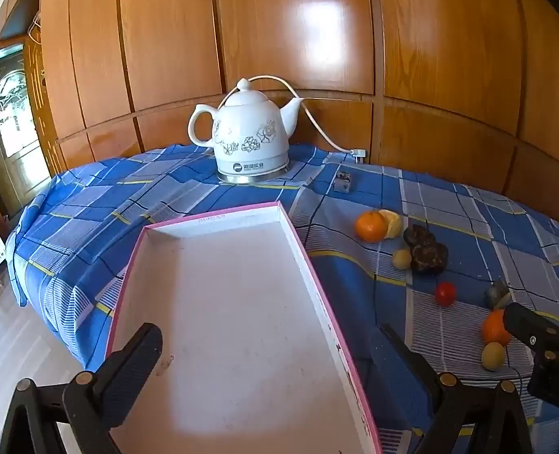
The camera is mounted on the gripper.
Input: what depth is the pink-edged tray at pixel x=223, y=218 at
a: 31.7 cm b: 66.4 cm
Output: a
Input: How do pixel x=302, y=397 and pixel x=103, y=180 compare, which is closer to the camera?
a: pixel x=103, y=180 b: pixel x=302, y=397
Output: b
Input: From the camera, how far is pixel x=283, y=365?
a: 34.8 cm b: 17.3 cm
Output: b
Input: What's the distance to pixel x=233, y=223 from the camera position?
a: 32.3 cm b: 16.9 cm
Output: a
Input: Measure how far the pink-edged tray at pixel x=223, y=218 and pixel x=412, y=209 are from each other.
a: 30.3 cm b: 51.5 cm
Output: a
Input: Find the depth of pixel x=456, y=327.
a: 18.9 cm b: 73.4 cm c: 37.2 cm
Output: a
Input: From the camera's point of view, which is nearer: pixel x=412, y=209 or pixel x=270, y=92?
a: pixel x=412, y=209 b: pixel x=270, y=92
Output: a
